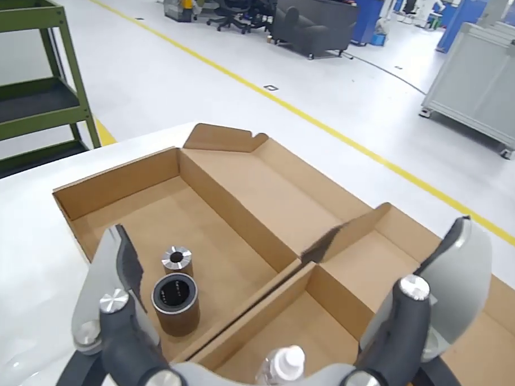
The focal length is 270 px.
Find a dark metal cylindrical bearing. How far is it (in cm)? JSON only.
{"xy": [175, 295], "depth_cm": 32.6}
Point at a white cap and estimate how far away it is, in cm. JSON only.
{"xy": [288, 366], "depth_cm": 22.9}
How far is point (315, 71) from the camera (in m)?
2.871
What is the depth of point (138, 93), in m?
1.957
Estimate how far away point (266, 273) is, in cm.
41.8
